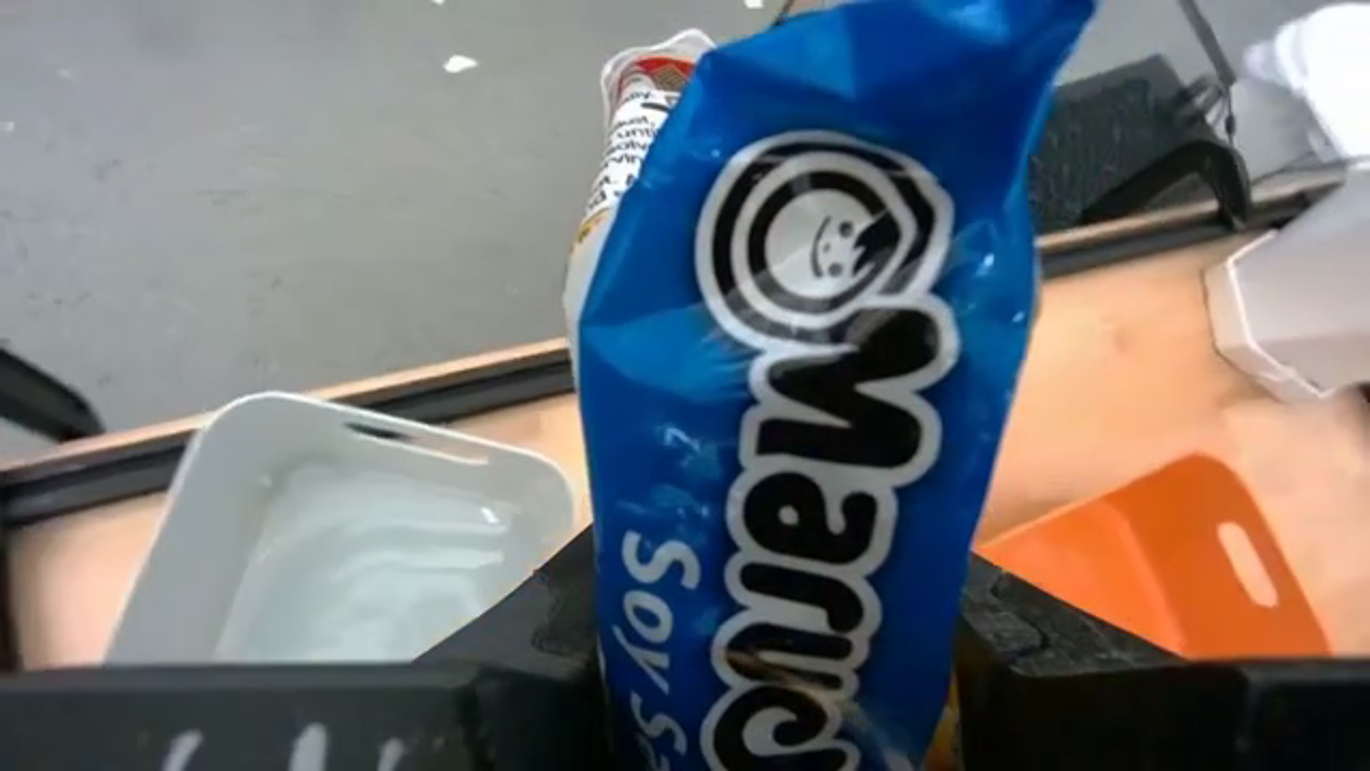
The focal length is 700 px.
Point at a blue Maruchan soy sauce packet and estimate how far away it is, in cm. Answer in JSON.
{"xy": [810, 296], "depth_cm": 5.4}
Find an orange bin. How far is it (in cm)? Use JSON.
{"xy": [1159, 555], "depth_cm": 42.1}
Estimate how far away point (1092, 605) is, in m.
0.41
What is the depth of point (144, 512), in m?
0.29
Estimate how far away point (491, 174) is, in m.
1.30
